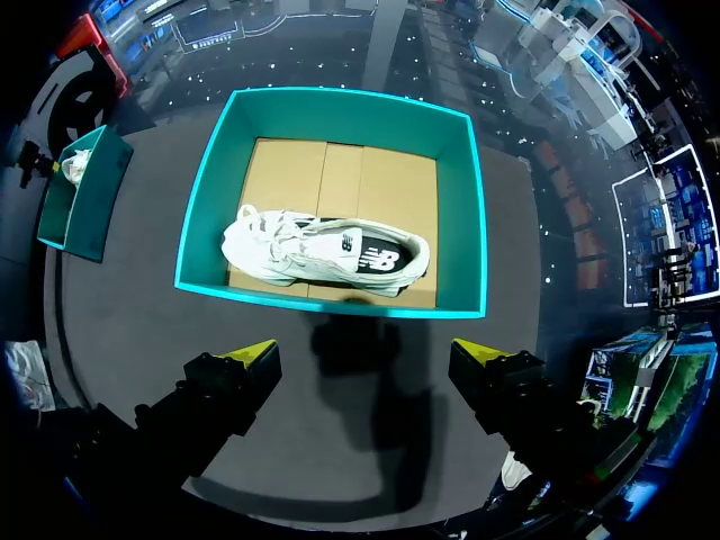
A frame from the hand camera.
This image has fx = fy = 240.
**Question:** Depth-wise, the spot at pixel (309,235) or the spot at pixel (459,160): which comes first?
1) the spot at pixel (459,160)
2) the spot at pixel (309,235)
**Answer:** 2

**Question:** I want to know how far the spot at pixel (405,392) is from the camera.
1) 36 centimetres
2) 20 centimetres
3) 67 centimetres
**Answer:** 1

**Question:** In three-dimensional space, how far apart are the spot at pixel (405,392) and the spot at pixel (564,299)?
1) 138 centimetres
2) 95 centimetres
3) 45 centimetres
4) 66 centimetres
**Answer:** 3

